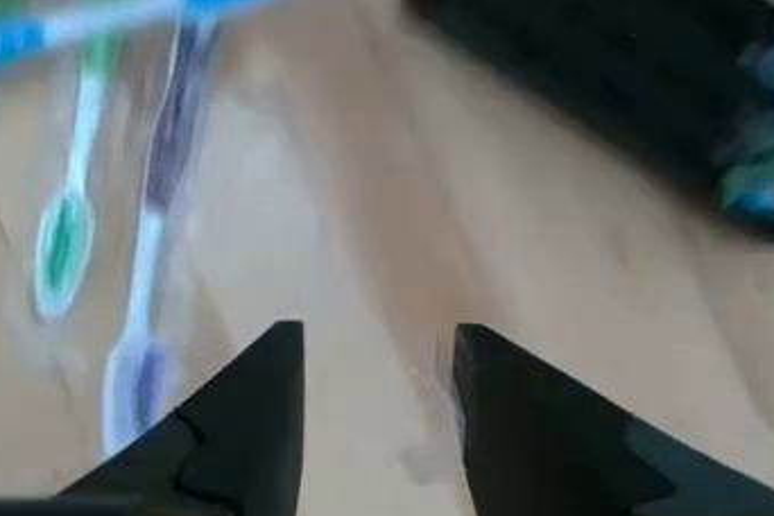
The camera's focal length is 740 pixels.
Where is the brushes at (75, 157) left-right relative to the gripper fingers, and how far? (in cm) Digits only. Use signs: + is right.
-7.4
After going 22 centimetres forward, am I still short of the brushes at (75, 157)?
No
